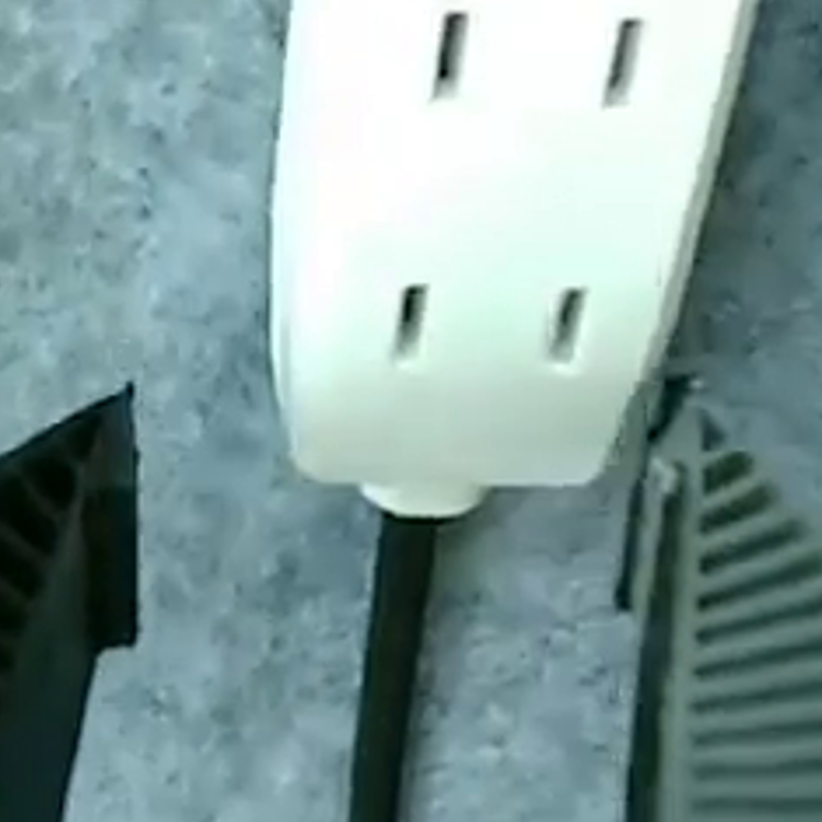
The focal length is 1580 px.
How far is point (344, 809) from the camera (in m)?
0.170
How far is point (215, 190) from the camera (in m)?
0.132
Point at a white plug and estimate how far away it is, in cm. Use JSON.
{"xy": [519, 19], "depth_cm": 10.6}
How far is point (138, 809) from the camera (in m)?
0.167
